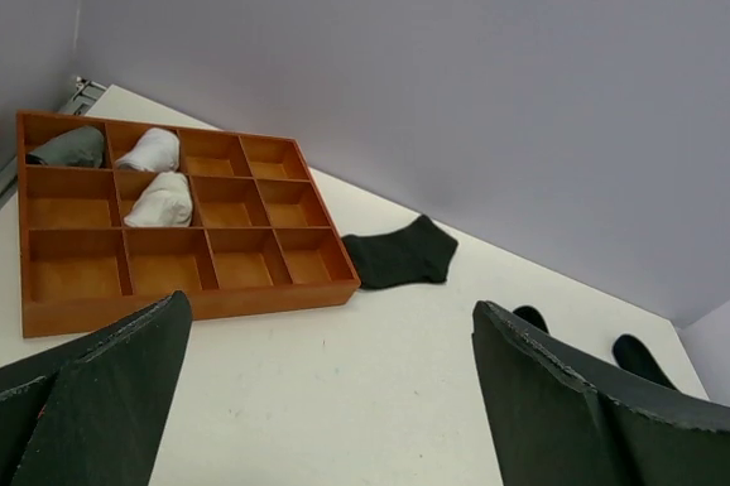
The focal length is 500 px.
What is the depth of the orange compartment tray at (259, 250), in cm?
56.3
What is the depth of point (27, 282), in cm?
42.3
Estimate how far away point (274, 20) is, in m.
0.637
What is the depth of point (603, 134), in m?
0.711
